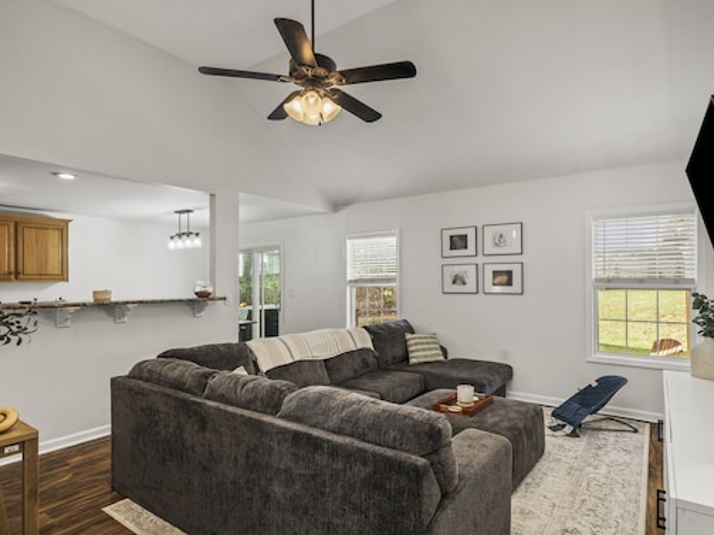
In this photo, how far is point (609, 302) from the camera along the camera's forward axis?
4.17m

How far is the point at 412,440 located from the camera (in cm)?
150

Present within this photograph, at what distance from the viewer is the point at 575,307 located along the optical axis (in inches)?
168

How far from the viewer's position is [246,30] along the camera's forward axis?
3.53 meters

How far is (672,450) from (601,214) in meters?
3.03

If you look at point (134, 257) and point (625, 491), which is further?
point (134, 257)

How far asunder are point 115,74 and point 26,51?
24.1 inches

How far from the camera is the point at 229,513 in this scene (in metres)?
1.98

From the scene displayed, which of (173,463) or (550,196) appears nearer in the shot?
(173,463)

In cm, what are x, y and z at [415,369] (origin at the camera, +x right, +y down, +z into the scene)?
(63, 110, 446)

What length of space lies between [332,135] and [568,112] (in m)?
2.44

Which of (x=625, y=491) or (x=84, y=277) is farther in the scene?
(x=84, y=277)

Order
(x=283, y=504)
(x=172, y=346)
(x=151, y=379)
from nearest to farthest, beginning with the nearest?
(x=283, y=504) → (x=151, y=379) → (x=172, y=346)

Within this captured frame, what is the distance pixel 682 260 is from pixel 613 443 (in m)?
1.83

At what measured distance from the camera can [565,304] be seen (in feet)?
14.2

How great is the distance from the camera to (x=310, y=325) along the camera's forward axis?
6.44 metres

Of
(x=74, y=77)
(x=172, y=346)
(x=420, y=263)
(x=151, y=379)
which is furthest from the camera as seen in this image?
(x=420, y=263)

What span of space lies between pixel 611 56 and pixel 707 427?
260 centimetres

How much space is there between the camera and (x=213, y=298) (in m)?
4.33

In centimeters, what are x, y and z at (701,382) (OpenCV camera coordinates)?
(231, 77, 268)

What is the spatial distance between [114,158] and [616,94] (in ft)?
13.8

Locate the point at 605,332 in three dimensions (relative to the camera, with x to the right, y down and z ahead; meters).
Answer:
(2.57, 0.67, 4.19)

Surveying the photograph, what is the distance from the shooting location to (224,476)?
1.98m
